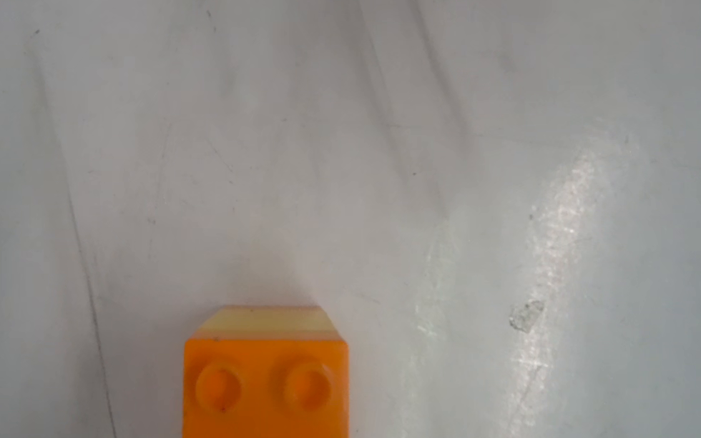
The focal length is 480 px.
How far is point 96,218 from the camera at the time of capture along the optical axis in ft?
0.47

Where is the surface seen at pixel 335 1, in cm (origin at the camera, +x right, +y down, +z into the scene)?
(-0.6, -6.7, 15.9)

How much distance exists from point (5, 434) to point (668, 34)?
24.1 cm

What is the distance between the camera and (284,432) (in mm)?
87

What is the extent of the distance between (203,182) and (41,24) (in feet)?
0.25

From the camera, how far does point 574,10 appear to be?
0.17 m

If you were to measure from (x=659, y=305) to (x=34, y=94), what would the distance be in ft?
0.68

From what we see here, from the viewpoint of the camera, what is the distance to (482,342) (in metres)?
0.16

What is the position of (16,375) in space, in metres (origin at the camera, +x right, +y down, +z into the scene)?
(-0.106, 0.047, 0.137)

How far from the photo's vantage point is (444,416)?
0.507 ft

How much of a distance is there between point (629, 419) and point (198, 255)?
13.8 cm

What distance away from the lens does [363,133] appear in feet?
0.52

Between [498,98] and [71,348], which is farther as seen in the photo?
[498,98]

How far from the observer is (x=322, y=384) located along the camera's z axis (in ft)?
0.30

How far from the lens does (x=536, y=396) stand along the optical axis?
15.9 cm

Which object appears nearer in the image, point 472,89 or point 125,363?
point 125,363

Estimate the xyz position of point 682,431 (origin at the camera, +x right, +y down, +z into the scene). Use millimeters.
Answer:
(96, 59, 164)

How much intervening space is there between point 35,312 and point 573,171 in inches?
6.91

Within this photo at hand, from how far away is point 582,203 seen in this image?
0.542 feet

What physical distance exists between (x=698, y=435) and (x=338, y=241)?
0.390ft
